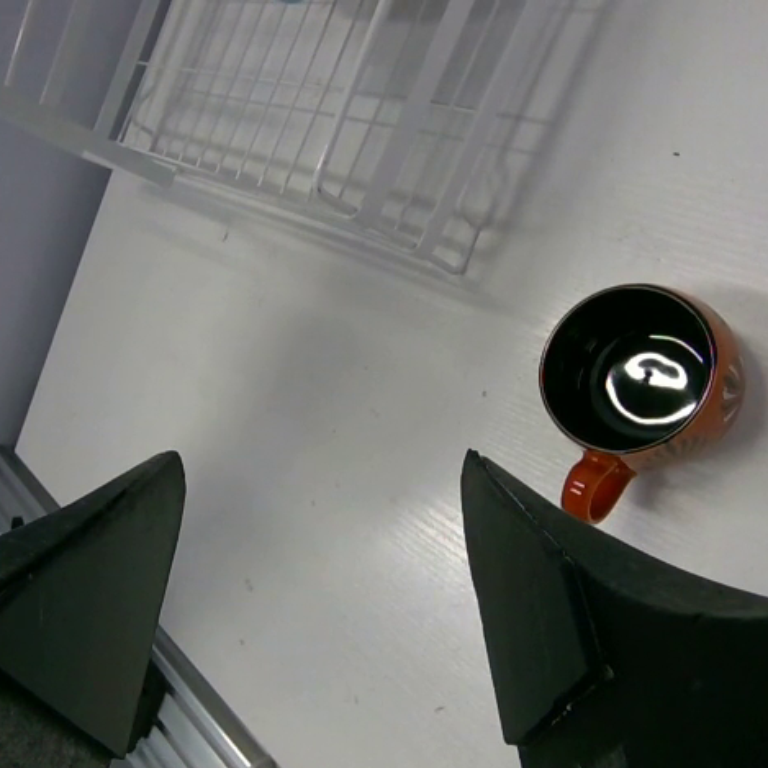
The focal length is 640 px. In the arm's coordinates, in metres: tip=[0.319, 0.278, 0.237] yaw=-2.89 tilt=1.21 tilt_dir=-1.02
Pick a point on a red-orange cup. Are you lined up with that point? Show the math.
Red-orange cup: pixel (641, 364)
Where the gripper would land, going straight down: (617, 506)
Offset right in the picture ≈ 0.023 m
Offset up in the picture ≈ 0.064 m
Picture right, in the arm's axes = (cos(yaw), sin(yaw)) = (cos(-2.89), sin(-2.89)) = (-0.969, -0.249)
Picture up, in the arm's axes = (-sin(yaw), cos(yaw)) = (0.249, -0.969)
Move = offset right * picture right + offset up * picture up = 0.023 * (-0.969, -0.249) + 0.064 * (0.249, -0.969) = (-0.006, -0.068) m
Target = tip + move = (0.319, 0.278) + (-0.006, -0.068) = (0.313, 0.210) m
Length of the move = sqrt((-0.006)^2 + (-0.068)^2) = 0.068 m
Lined up (within 0.02 m)? 0.068 >= 0.02, so no
